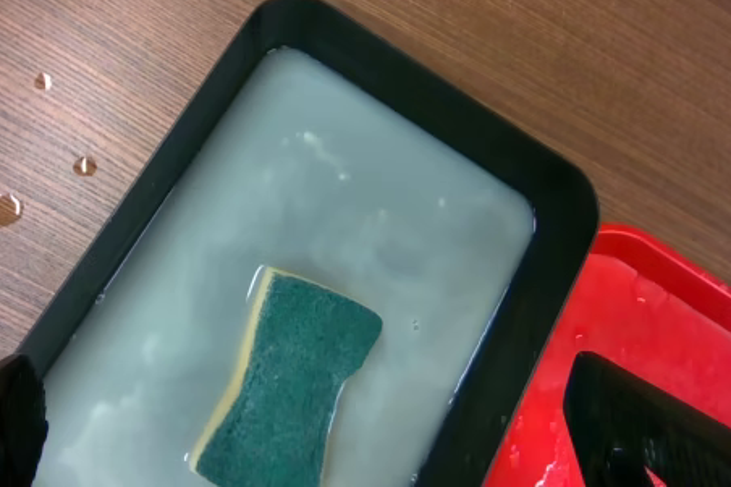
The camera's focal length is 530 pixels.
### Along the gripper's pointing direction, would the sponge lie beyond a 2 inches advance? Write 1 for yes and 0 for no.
1

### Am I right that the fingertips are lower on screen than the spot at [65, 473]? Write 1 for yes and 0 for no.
0.

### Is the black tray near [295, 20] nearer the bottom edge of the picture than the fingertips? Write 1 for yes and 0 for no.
0.

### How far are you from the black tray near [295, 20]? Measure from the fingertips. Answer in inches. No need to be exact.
8 inches in a straight line.

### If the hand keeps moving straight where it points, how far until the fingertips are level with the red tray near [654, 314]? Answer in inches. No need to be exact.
About 6 inches.

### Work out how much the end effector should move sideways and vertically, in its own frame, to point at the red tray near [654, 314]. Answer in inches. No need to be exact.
Move the gripper 7 inches to the right and 4 inches down.

